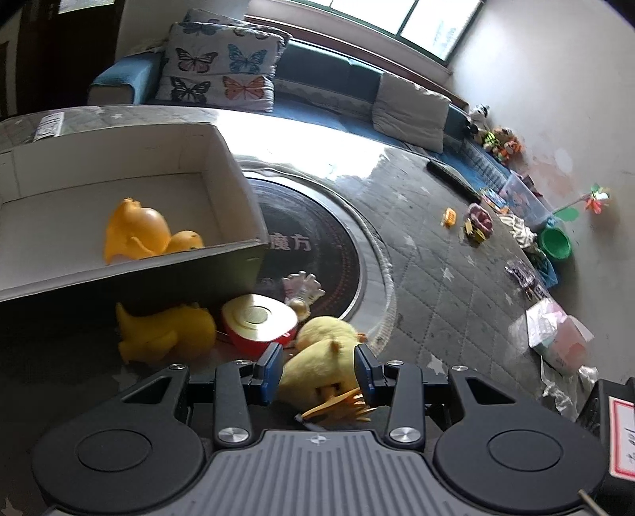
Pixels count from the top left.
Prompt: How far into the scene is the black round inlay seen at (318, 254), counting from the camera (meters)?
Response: ~0.32 meters

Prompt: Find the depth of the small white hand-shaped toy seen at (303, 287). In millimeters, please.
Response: ~249 millimeters

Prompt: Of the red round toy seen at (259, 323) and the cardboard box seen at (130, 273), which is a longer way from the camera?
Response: the red round toy

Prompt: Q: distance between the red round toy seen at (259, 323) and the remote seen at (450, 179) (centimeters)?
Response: ~60 centimeters

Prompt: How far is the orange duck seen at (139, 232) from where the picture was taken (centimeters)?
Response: ~18 centimeters

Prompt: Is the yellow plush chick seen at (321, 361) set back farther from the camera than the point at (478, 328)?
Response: no

